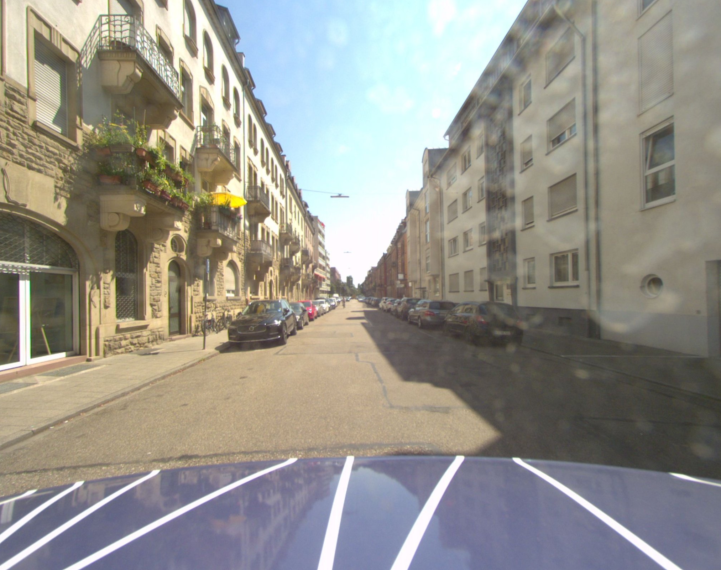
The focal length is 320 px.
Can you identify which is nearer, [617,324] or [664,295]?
[664,295]

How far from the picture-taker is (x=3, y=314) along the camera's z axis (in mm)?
6671

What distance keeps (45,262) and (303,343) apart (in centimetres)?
745

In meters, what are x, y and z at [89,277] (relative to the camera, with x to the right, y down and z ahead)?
(-6.93, -0.18, 8.06)

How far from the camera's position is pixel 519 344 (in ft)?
34.6

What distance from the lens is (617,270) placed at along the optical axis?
10496 millimetres

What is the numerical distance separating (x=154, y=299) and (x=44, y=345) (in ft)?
10.1

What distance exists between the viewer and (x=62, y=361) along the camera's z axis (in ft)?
24.5

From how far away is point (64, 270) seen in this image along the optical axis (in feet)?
25.5

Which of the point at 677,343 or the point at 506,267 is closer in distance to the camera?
the point at 677,343

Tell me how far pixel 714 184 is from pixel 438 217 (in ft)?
72.8

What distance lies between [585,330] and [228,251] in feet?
50.9

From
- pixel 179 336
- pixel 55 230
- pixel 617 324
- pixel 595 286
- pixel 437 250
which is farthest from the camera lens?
pixel 437 250

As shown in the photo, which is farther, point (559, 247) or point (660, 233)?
point (559, 247)

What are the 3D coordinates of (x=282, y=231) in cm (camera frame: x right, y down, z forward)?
(-801, -543, 3278)

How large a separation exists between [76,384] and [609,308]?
14.6 m

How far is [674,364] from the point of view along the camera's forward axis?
780cm

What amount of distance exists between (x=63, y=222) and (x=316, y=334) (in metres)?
9.70

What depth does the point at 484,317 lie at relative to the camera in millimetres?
10480

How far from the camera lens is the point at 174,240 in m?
12.5

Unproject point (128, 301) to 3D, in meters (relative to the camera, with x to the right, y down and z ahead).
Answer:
(-7.36, 0.54, 9.99)

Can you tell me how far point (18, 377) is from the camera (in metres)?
6.26

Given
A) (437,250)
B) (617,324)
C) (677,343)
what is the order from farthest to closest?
(437,250), (617,324), (677,343)
